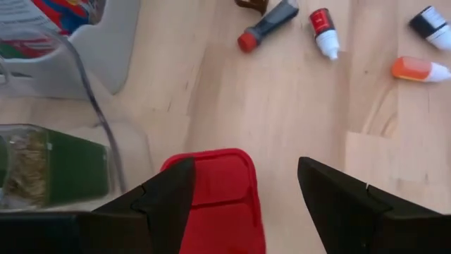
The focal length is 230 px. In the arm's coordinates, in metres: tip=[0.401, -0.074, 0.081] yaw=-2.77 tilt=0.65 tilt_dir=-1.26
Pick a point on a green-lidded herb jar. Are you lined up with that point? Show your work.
Green-lidded herb jar: at (63, 169)
Spot straight below the gripper: (247, 170)
Gap right in the image ≈ -0.102 m
Gap up in the image ≈ 0.002 m
Image right, in the arm's axes = (cos(yaw), sin(yaw)) = (cos(-2.77), sin(-2.77)) = (-0.932, -0.363)
Image up, in the arm's axes = (-sin(yaw), cos(yaw)) = (0.363, -0.932)
Move = gap right × image right + gap up × image up = -0.102 × (-0.932, -0.363) + 0.002 × (0.363, -0.932) = (0.096, 0.035) m
Goal = tip + move = (0.401, -0.074) + (0.096, 0.035) = (0.497, -0.039) m
Distance to move = √(0.096² + 0.035²) = 0.102 m
Lined up (within 0.02 m)? 0.102 ≥ 0.02, so no
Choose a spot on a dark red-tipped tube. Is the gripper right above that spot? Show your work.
Dark red-tipped tube: at (268, 25)
Spot straight below the gripper: (247, 170)
Gap right in the image ≈ 0.030 m
Gap up in the image ≈ 0.137 m
Image right, in the arm's axes = (cos(yaw), sin(yaw)) = (cos(-2.77), sin(-2.77)) = (-0.932, -0.363)
Image up, in the arm's axes = (-sin(yaw), cos(yaw)) = (0.363, -0.932)
Move = gap right × image right + gap up × image up = 0.030 × (-0.932, -0.363) + 0.137 × (0.363, -0.932) = (0.022, -0.139) m
Goal = tip + move = (0.401, -0.074) + (0.022, -0.139) = (0.423, -0.213) m
Distance to move = √(0.022² + (-0.139)²) = 0.141 m
Lined up (within 0.02 m)? 0.141 ≥ 0.02, so no
